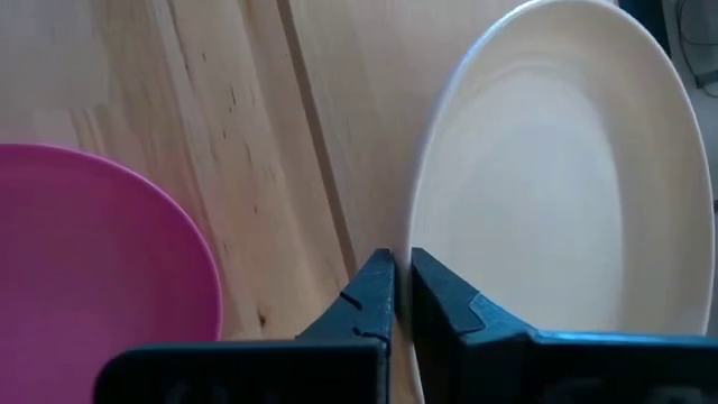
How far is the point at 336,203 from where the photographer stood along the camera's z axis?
0.141 m

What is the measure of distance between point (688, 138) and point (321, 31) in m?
0.189

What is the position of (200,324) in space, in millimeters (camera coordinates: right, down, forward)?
(-108, 79, 234)

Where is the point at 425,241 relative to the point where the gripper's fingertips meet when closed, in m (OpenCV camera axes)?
(0.010, -0.005, 0.018)

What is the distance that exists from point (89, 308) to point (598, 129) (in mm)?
304

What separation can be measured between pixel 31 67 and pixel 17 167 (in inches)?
2.56

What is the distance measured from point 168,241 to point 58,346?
85 mm

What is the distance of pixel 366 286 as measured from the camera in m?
0.078

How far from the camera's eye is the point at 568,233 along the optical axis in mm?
169

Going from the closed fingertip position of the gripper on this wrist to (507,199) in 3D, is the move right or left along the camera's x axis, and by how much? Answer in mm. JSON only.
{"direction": "right", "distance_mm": 48}

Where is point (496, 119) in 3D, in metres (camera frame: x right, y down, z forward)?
(0.051, -0.033, 0.143)

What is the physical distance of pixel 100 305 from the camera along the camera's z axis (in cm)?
22.4

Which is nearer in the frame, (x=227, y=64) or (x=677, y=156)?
(x=677, y=156)

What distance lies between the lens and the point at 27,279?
8.23 inches

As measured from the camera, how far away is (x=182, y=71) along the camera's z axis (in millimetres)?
248

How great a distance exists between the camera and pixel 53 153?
19.7 centimetres

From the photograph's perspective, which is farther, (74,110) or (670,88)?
(74,110)

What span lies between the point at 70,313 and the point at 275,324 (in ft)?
0.414

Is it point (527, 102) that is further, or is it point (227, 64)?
point (227, 64)

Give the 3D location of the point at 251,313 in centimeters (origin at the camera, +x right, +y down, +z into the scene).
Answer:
(-8.3, 8.1, 26.5)

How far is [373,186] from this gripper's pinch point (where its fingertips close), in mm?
42

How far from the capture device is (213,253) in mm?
254

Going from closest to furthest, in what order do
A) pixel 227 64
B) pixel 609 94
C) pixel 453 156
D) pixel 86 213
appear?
pixel 453 156
pixel 609 94
pixel 86 213
pixel 227 64

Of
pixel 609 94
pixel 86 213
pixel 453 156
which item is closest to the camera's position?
pixel 453 156

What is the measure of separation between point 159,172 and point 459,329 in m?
0.240

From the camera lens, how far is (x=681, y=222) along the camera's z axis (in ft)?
0.631

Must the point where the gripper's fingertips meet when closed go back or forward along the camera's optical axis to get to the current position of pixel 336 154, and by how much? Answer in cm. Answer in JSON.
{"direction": "forward", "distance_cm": 2.9}
